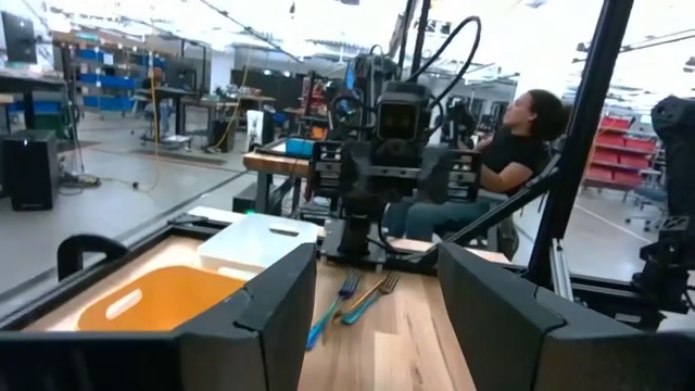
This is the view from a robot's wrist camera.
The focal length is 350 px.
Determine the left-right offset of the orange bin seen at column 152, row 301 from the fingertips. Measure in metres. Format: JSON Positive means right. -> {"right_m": -0.244}
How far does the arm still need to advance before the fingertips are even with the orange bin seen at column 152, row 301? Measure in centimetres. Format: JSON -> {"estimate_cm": 24.9}
